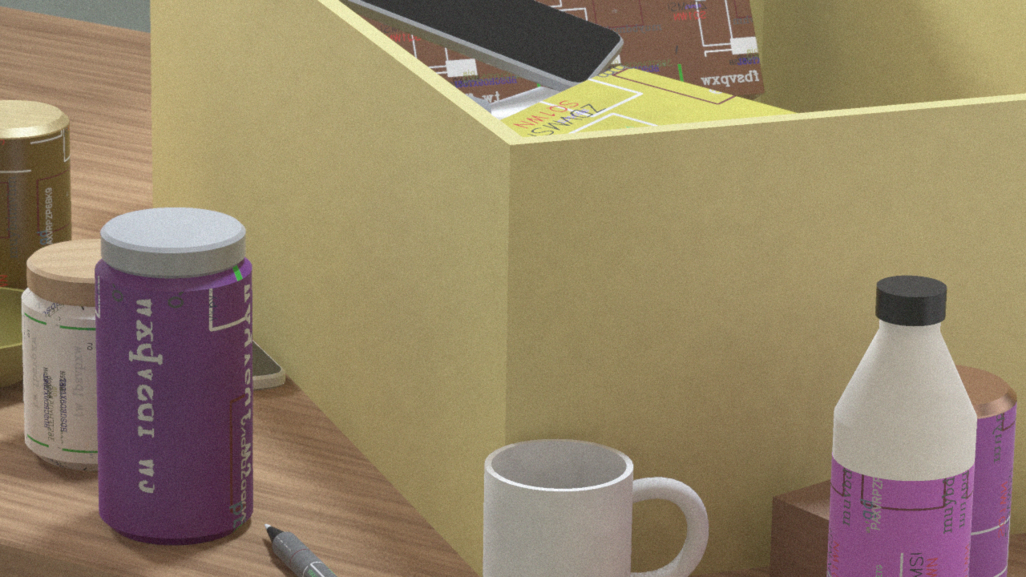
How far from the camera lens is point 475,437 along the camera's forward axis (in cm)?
187.5

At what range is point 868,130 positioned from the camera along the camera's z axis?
185.5 cm

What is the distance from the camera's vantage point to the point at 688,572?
6.007 ft

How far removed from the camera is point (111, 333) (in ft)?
6.21

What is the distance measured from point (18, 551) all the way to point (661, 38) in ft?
1.95

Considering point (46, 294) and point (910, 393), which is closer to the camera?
point (910, 393)

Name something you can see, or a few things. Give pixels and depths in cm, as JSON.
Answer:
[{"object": "mug", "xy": [575, 512], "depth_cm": 178.0}, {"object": "jar", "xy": [174, 376], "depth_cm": 188.6}]

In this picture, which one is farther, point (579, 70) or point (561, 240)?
point (579, 70)

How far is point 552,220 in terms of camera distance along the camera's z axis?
1.81m

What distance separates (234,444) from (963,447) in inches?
15.22

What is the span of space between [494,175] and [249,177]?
0.40 m

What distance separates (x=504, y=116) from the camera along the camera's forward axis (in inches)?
82.46

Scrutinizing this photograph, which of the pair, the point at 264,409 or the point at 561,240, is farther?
the point at 264,409

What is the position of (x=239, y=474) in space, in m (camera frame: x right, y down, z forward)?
(-0.131, 0.089, 1.920)

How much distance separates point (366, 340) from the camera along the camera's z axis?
201.8 cm

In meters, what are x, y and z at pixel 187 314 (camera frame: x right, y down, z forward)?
(-0.152, 0.012, 1.878)

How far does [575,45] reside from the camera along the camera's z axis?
215.9 centimetres

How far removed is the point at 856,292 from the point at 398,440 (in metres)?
0.25
